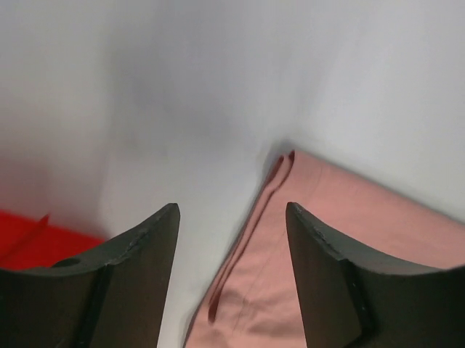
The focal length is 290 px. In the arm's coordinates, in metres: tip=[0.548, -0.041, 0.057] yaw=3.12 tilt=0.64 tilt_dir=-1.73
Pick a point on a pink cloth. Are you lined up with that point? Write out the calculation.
Pink cloth: at (249, 308)
Spot straight below the gripper: (224, 191)
Error right in the picture ≈ 0.016 m
Error up in the picture ≈ -0.088 m
Picture right, in the arm's axes = (cos(yaw), sin(yaw)) = (cos(3.12), sin(3.12)) = (-1.000, 0.022)
Picture up, in the arm's axes = (-sin(yaw), cos(yaw)) = (-0.022, -1.000)
Move = error right × picture right + error up × picture up = 0.016 × (-1.000, 0.022) + (-0.088) × (-0.022, -1.000) = (-0.014, 0.088) m
New position = tip + move = (0.548, -0.041) + (-0.014, 0.088) = (0.534, 0.047) m
Length of the move = √((-0.014)² + 0.088²) = 0.089 m
Lined up (within 0.02 m)? 0.089 ≥ 0.02, so no
